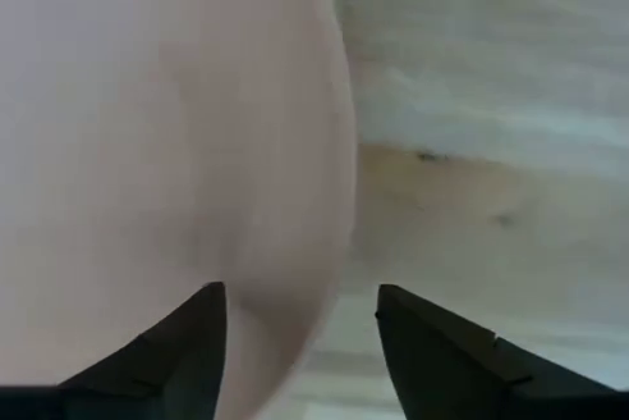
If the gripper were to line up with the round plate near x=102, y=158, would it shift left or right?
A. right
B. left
B. left

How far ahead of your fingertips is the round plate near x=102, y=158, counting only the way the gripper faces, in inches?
0.6 inches

